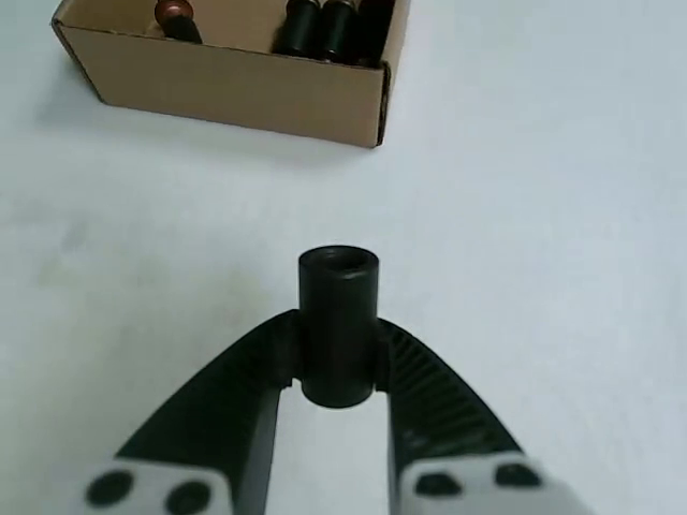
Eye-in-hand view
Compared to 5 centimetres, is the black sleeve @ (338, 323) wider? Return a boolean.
false

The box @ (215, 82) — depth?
22.7 centimetres

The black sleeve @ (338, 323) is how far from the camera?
11.6 centimetres

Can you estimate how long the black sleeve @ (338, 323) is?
4.2 centimetres

